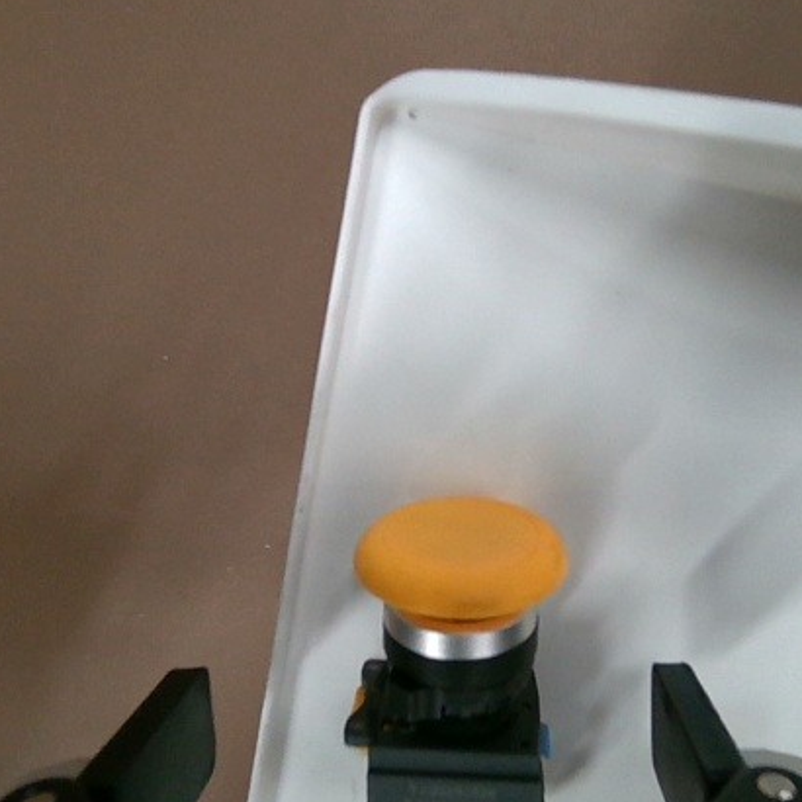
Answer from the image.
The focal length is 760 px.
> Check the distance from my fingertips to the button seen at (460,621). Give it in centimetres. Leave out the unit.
2.1
